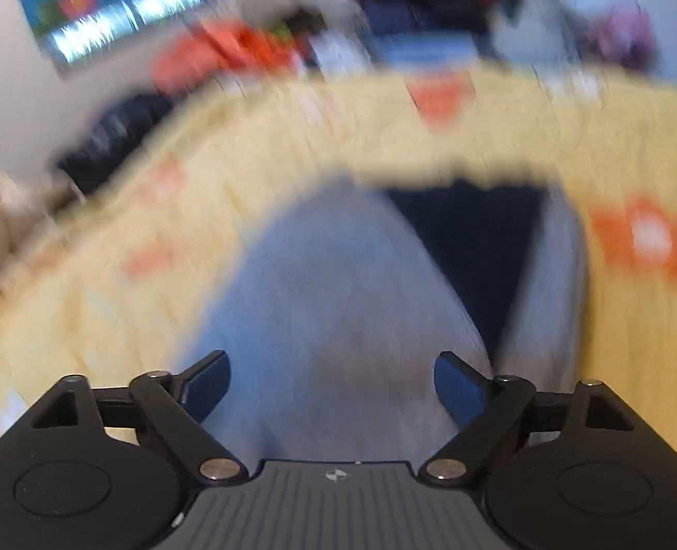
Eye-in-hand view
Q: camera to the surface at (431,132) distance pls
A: 39.3 cm
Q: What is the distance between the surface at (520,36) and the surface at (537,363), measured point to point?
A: 164.9 cm
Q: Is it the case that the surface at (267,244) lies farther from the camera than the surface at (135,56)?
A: nope
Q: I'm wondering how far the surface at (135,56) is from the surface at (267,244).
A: 226.4 cm
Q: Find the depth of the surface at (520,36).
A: 124.9 cm
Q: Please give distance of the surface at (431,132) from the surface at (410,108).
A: 6.4 cm
